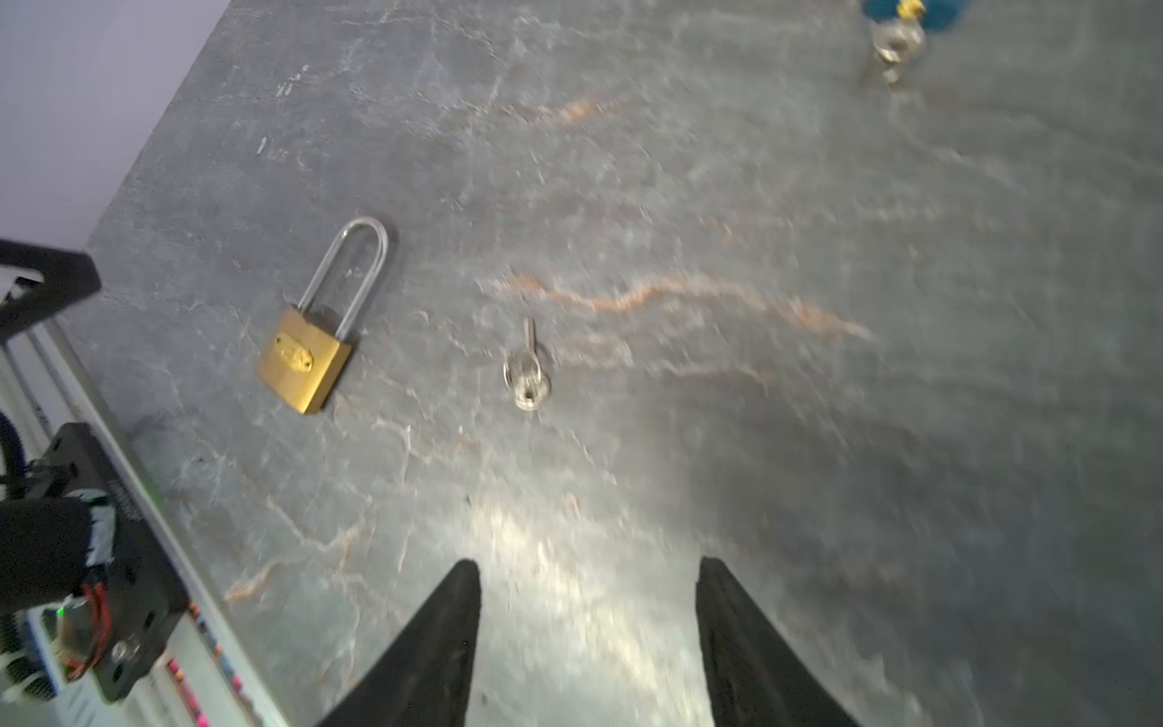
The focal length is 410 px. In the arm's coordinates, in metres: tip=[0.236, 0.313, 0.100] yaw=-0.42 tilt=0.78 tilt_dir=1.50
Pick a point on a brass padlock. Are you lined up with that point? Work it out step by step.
Brass padlock: at (304, 357)
Going straight down, the gripper lands at: (649, 525)
Gap right in the image ≈ -0.201 m
Gap up in the image ≈ 0.081 m
Image right, in the arm's axes = (cos(yaw), sin(yaw)) = (cos(-0.42), sin(-0.42)) = (0.913, -0.408)
Image up, in the arm's axes = (-sin(yaw), cos(yaw)) = (0.408, 0.913)
Move = gap right × image right + gap up × image up = -0.201 × (0.913, -0.408) + 0.081 × (0.408, 0.913) = (-0.150, 0.156) m
Target = tip + move = (0.236, 0.313) + (-0.150, 0.156) = (0.086, 0.469) m
Length of the move = √((-0.150)² + 0.156²) = 0.216 m
Lined up (within 0.02 m)? 0.216 ≥ 0.02, so no
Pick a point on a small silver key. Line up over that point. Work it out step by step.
Small silver key: at (527, 380)
Going straight down, the gripper lands at: (649, 525)
Gap right in the image ≈ -0.060 m
Gap up in the image ≈ 0.063 m
Image right, in the arm's axes = (cos(yaw), sin(yaw)) = (cos(-0.42), sin(-0.42)) = (0.913, -0.408)
Image up, in the arm's axes = (-sin(yaw), cos(yaw)) = (0.408, 0.913)
Move = gap right × image right + gap up × image up = -0.060 × (0.913, -0.408) + 0.063 × (0.408, 0.913) = (-0.029, 0.082) m
Target = tip + move = (0.236, 0.313) + (-0.029, 0.082) = (0.207, 0.395) m
Length of the move = √((-0.029)² + 0.082²) = 0.087 m
Lined up before the move (within 0.02 m)? 0.087 ≥ 0.02, so no
